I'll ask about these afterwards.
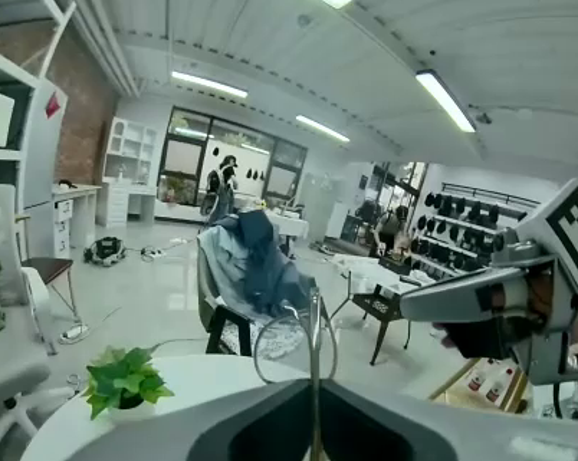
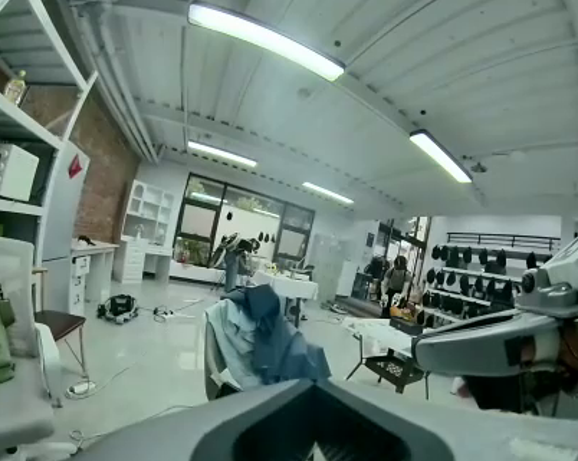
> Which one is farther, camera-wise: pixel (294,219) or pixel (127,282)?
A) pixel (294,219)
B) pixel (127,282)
A) pixel (294,219)
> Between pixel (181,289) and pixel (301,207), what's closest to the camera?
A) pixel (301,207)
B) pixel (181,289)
B) pixel (181,289)
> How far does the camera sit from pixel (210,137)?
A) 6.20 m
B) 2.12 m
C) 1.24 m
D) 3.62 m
D) 3.62 m
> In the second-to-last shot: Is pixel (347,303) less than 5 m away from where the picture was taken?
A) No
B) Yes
B) Yes
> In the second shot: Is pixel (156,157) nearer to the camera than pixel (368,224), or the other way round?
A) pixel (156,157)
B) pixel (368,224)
A) pixel (156,157)
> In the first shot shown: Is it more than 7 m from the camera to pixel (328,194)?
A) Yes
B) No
B) No
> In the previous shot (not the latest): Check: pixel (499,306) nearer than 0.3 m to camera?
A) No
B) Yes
B) Yes
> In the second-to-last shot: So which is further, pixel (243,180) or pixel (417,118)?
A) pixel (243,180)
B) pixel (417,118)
A) pixel (243,180)
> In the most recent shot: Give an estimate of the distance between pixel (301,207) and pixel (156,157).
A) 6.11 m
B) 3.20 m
B) 3.20 m
